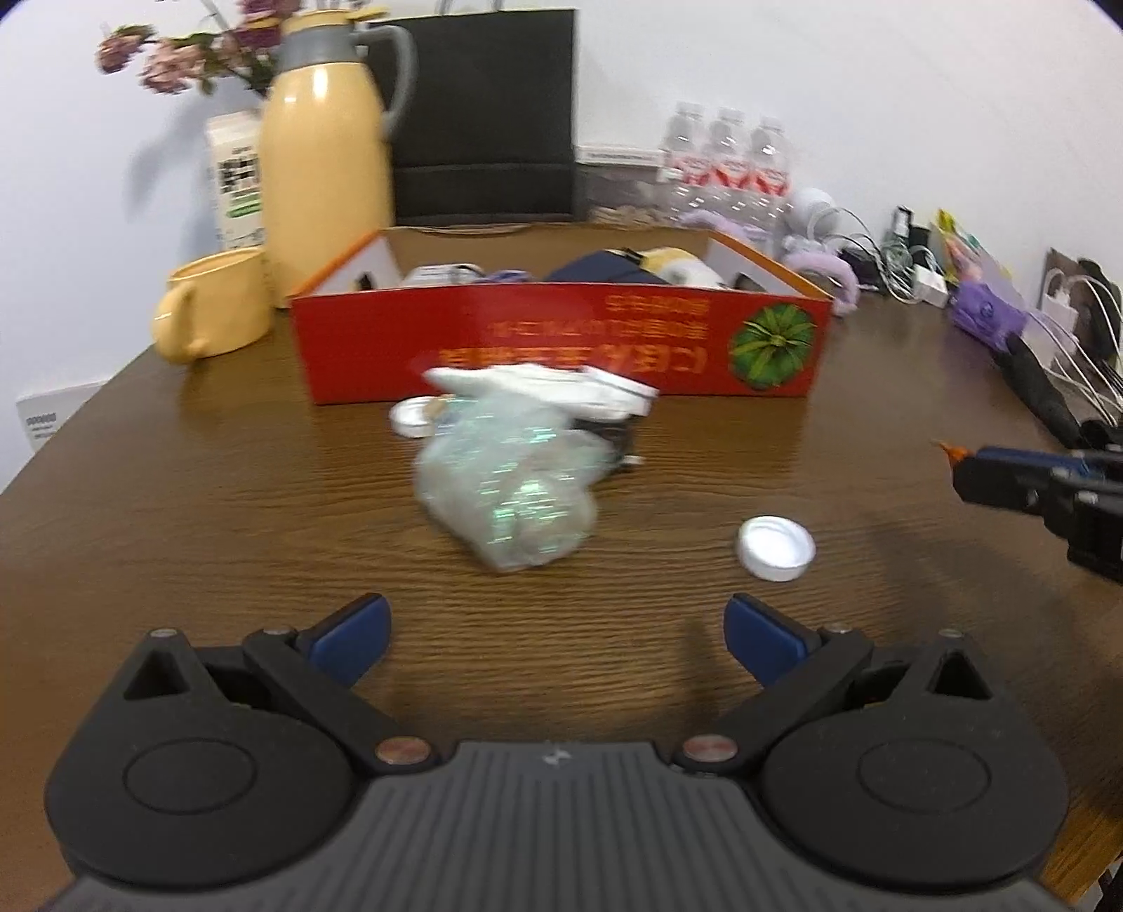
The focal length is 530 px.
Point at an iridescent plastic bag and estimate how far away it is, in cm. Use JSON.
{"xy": [504, 473], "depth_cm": 17.3}
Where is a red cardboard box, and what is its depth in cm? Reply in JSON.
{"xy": [368, 346], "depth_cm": 27.6}
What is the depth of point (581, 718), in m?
0.146
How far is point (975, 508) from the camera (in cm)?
22.8
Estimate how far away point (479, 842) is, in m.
0.043
